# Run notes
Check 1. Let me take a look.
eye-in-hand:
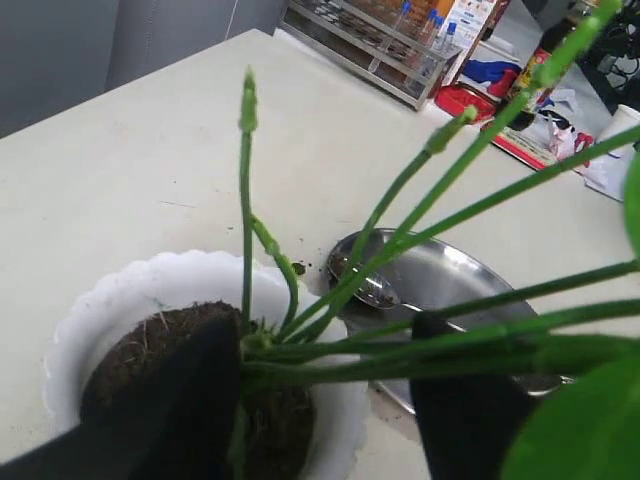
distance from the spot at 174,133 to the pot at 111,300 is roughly 29.0 cm
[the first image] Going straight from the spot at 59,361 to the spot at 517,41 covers 169.1 cm.
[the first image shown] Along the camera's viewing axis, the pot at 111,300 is 20.5 cm out.
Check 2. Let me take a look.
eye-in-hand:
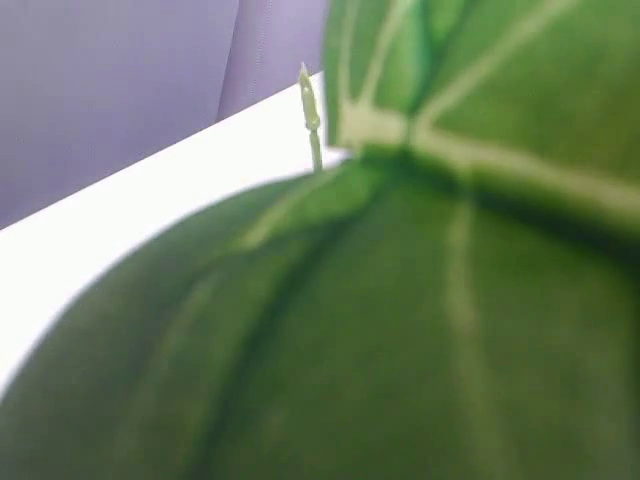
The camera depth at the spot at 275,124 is 52.0 cm.
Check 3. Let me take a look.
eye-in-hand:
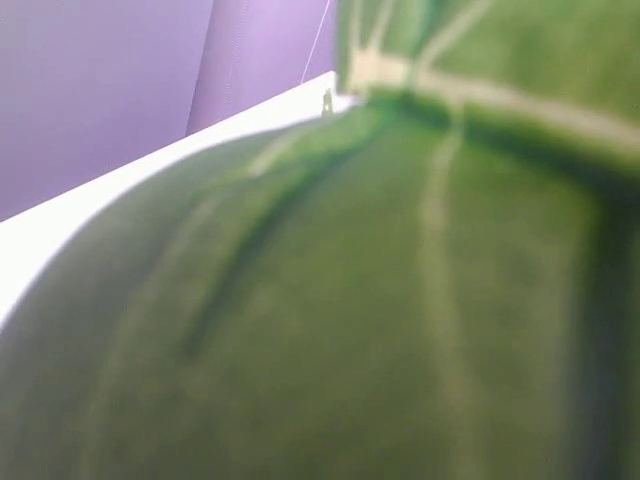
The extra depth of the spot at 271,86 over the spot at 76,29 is 66.6 cm.
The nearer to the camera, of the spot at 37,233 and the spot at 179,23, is the spot at 37,233.
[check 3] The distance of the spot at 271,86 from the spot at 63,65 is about 71.5 cm.
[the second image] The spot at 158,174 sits 40.1 cm from the camera.
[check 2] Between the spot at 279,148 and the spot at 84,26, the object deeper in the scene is the spot at 84,26.
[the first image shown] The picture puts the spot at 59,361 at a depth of 17.3 cm.
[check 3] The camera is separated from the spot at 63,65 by 71.3 cm.
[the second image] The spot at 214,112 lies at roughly 107.9 cm from the camera.
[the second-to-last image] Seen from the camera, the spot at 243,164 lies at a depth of 44.6 cm.
